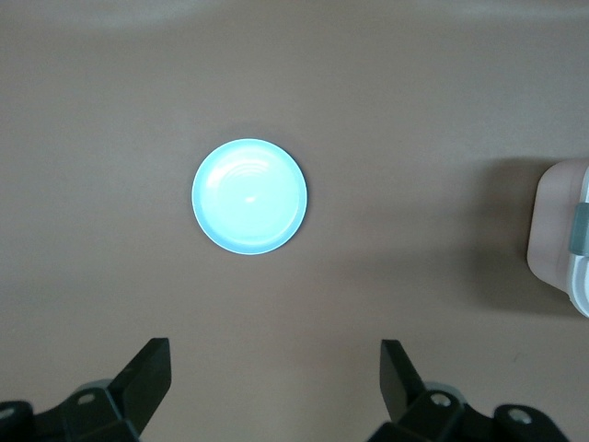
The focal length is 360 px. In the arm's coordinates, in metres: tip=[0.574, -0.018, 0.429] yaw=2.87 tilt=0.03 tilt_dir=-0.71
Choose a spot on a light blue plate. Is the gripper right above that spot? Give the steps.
Light blue plate: at (248, 188)
Where the gripper would land: (298, 242)
Gap right in the picture ≈ -0.077 m
Gap up in the picture ≈ 0.092 m
Picture right, in the arm's axes = (cos(yaw), sin(yaw)) = (cos(2.87), sin(2.87)) = (-0.963, 0.268)
Picture up, in the arm's axes = (-sin(yaw), cos(yaw)) = (-0.268, -0.963)
Move = gap right · picture right + gap up · picture up = -0.077 · (-0.963, 0.268) + 0.092 · (-0.268, -0.963) = (0.049, -0.109) m
Goal = tip + move = (0.574, -0.018) + (0.049, -0.109) = (0.623, -0.127) m
Length of the move = √(0.049² + (-0.109)²) = 0.120 m
Lined up (within 0.02 m)? 0.120 ≥ 0.02, so no
